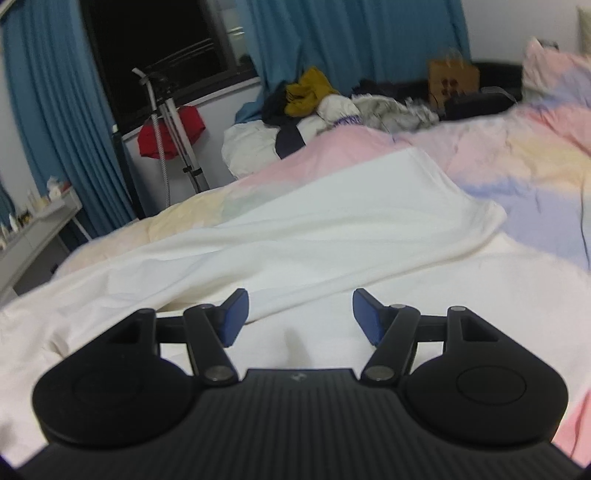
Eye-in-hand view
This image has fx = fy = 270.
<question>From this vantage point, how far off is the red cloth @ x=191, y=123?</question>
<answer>It's about 1428 millimeters away.</answer>
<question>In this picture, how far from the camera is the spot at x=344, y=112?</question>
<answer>About 1059 millimeters.</answer>
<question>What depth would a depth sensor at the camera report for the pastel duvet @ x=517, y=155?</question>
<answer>I'd estimate 416 millimeters.</answer>
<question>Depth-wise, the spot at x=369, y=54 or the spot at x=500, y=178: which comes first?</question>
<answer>The spot at x=500, y=178 is closer to the camera.</answer>
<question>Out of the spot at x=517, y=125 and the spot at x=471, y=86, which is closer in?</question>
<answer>The spot at x=517, y=125, by the look of it.</answer>
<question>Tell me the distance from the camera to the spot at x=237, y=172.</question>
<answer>Estimated at 1099 millimeters.</answer>
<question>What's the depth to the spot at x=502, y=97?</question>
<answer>Close to 833 millimeters.</answer>
